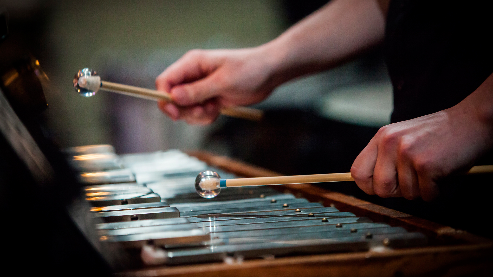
camera-to-mallet near column 95, row 84 distance: 63.4 cm
